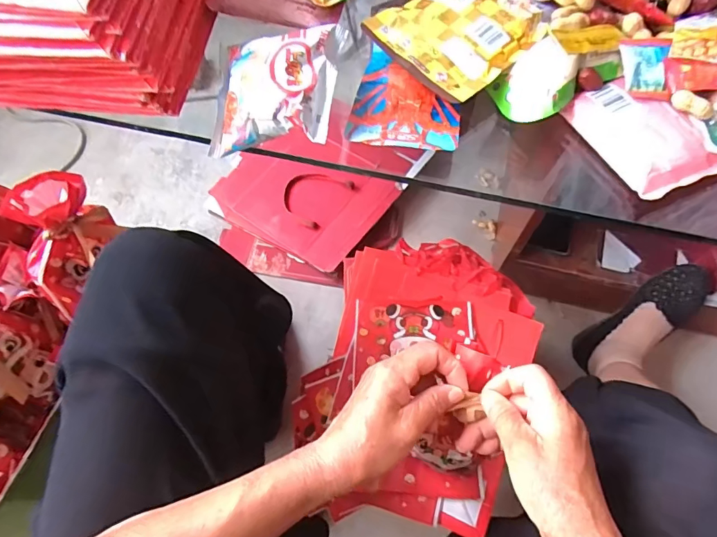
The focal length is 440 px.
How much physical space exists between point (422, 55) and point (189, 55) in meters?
0.220

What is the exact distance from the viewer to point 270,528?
28.5 cm

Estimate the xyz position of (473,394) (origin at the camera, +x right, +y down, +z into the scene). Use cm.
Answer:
(9.3, 10.2, 35.4)

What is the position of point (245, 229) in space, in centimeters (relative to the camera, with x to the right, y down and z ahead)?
(-22.8, -7.9, 88.7)

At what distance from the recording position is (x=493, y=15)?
41.1 cm

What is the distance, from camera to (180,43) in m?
0.404

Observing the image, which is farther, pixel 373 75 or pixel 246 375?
pixel 246 375

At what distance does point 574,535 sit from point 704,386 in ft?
2.416

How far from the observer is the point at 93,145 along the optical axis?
994mm

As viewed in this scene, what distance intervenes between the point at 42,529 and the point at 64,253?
27.0 centimetres

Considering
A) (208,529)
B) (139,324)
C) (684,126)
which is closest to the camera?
(208,529)

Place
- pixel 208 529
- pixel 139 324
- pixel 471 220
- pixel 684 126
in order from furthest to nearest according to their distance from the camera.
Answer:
pixel 471 220
pixel 684 126
pixel 139 324
pixel 208 529

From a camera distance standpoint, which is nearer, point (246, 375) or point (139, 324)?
point (139, 324)

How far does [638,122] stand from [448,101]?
0.161 meters

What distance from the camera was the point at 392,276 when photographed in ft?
1.959

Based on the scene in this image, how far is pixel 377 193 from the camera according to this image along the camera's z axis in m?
0.889

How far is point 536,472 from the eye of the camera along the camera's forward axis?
28.4 centimetres

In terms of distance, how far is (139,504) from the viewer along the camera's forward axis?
12.09 inches

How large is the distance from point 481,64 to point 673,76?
0.535 ft

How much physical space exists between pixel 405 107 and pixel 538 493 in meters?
0.325

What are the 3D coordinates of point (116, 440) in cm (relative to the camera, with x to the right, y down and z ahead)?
(-17.2, 12.3, 31.4)

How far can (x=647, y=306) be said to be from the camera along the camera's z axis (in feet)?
2.222

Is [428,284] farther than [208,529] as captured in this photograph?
Yes
